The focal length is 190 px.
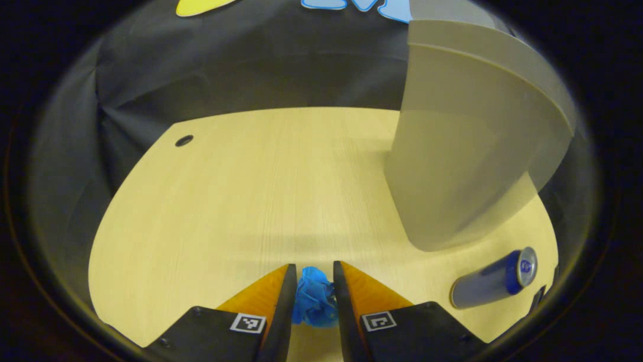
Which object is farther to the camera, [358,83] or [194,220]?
[358,83]

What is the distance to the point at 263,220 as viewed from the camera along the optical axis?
238 mm

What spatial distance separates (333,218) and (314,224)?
26 mm

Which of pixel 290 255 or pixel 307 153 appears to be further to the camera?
pixel 307 153

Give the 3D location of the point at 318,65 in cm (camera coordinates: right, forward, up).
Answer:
(-0.4, 40.9, 34.1)

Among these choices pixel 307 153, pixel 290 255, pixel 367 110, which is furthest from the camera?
pixel 367 110

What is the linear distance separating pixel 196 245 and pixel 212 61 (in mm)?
519

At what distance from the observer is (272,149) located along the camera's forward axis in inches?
13.46

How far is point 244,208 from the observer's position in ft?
0.82

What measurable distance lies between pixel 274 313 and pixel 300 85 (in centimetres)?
53.0

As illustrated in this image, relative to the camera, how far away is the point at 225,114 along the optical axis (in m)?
0.47

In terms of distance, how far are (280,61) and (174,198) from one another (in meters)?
0.44

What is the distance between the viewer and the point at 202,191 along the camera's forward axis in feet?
0.88

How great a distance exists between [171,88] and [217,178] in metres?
0.46

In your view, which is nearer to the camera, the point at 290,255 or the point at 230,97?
the point at 290,255

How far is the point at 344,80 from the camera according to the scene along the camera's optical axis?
17.38 inches

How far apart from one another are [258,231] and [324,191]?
0.11 m

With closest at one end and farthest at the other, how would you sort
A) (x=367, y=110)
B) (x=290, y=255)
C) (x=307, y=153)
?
(x=290, y=255) < (x=307, y=153) < (x=367, y=110)

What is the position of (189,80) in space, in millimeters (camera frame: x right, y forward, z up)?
(-393, 385, 347)

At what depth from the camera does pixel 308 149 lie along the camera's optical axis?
0.34 meters

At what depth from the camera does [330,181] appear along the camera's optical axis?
0.949ft

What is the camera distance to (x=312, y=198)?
0.870 ft

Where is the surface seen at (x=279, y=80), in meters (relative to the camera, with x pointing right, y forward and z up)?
(-0.110, 0.433, 0.309)
